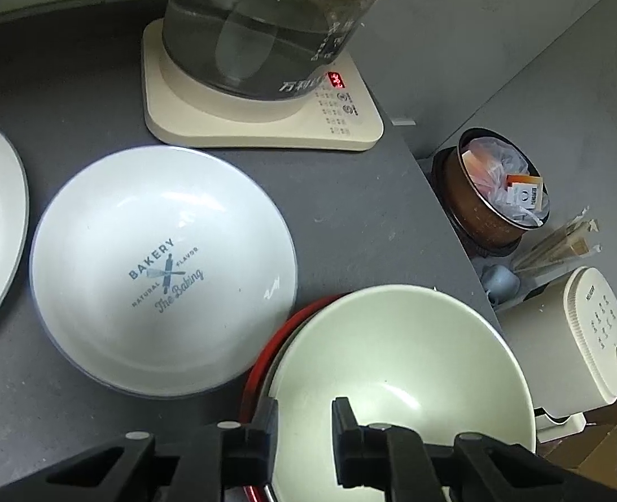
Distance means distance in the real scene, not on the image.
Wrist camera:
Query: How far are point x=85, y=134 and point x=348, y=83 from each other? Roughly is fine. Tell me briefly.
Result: Around 266 millimeters.
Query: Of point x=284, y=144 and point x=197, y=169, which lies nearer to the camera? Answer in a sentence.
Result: That would be point x=197, y=169.
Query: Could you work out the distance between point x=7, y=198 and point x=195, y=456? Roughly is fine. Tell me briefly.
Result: About 245 millimeters.
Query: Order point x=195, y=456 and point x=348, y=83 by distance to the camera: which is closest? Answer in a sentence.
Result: Point x=195, y=456 is nearer.
